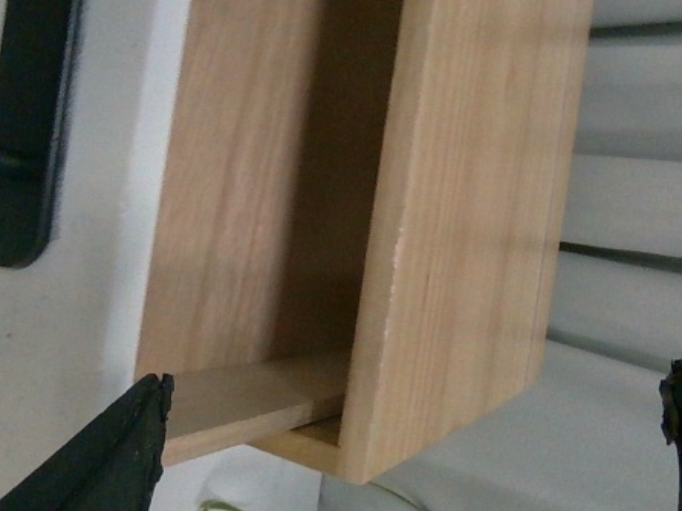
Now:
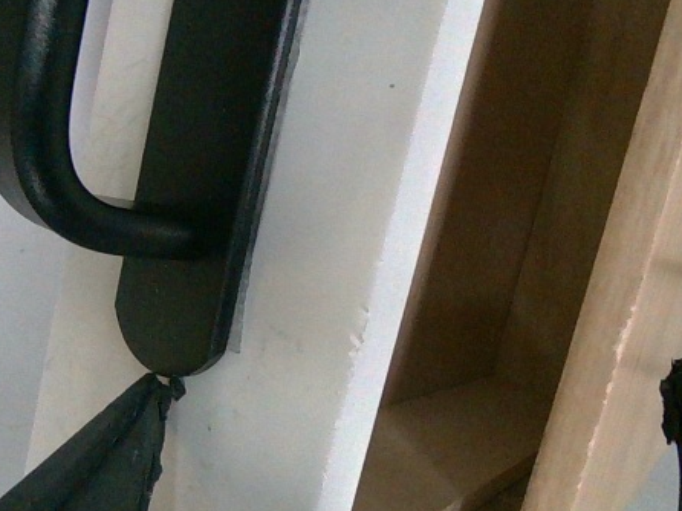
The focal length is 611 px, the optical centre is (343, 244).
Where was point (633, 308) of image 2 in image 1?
[403, 230]
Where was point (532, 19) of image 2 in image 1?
[354, 42]
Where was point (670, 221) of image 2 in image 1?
[427, 169]
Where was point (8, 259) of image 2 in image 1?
out of view
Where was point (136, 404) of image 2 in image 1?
on the gripper
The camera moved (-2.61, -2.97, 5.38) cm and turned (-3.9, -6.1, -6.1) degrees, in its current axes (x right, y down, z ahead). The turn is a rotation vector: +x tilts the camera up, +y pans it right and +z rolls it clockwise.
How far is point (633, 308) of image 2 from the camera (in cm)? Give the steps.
Same point in image 1: (403, 230)
Lens distortion: small
Corrected for the turn = (403, 230) rotated by (3.9, 6.1, 6.1) degrees = (473, 198)
Disparity in x = 473 - 633 = -160 px
Pixels from centre = 473 - 343 = 130 px
Depth = (focal length · move right - pixels from centre · move ahead) / disparity = (611 · (-2.61) - 130 · 5.38) / (-160) = (-1594.71 - 699.4) / (-160) = -2294.11 / (-160) = 14.3 cm
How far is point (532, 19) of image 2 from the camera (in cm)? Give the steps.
Same point in image 1: (354, 42)
Lens distortion: small
Corrected for the turn = (354, 42) rotated by (3.9, 6.1, 6.1) degrees = (445, -1)
Disparity in x = 445 - 532 = -87 px
Pixels from centre = 445 - 343 = 102 px
Depth = (focal length · move right - pixels from centre · move ahead) / disparity = (611 · (-2.61) - 102 · 5.38) / (-87) = (-1594.71 - 548.76) / (-87) = -2143.47 / (-87) = 24.6 cm
